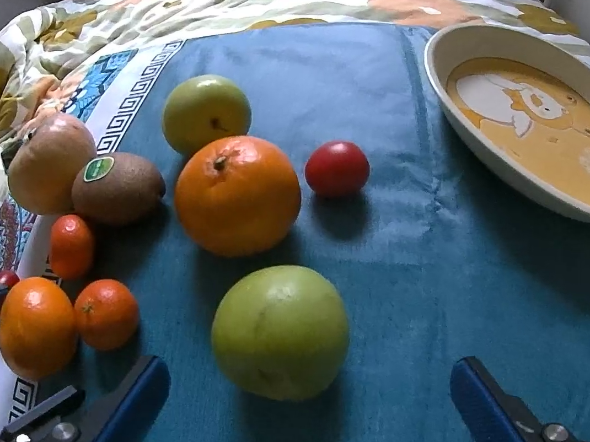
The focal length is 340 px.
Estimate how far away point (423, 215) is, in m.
0.17
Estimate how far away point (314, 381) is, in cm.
11.6
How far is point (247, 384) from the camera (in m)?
0.12
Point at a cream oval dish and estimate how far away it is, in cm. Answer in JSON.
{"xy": [483, 141], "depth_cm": 14.6}
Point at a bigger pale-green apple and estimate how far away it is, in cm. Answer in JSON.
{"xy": [280, 332], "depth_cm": 10.8}
